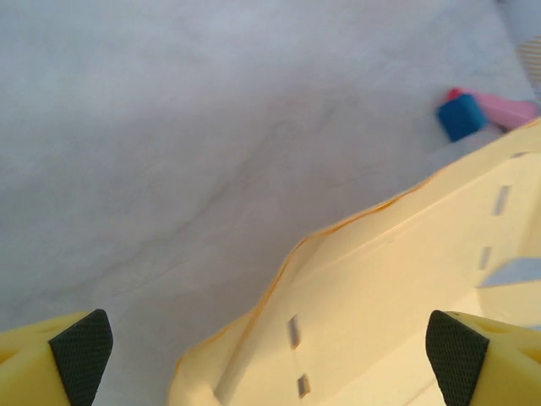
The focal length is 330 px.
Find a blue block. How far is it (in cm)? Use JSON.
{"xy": [461, 116], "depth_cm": 35.9}
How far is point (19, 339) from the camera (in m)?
0.072
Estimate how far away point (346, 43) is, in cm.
31.8
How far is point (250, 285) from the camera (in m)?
0.195
